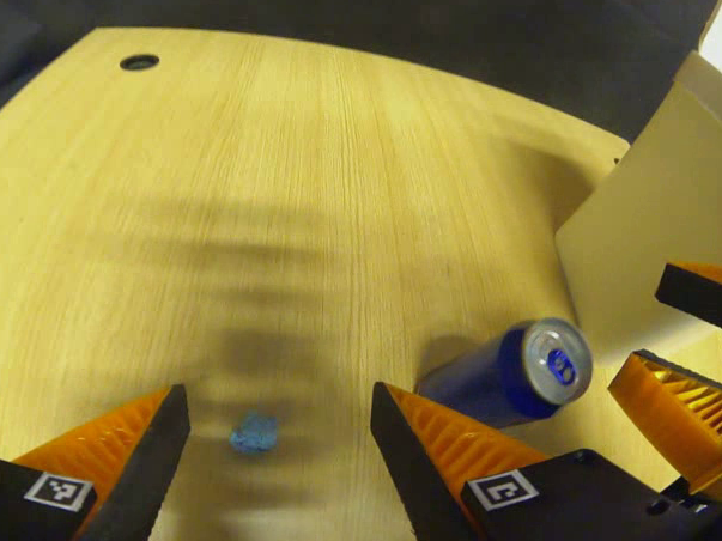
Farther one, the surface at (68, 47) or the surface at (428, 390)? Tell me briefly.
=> The surface at (68, 47) sits farther back.
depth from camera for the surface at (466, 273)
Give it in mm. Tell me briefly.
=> Around 284 mm.
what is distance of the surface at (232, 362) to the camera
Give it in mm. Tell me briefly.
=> It's about 196 mm away.
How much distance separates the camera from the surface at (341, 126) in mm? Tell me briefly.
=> Somewhere near 335 mm.
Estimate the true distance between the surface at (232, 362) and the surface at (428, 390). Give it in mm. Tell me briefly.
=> It comes to 112 mm.
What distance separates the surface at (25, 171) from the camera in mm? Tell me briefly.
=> 200 mm.
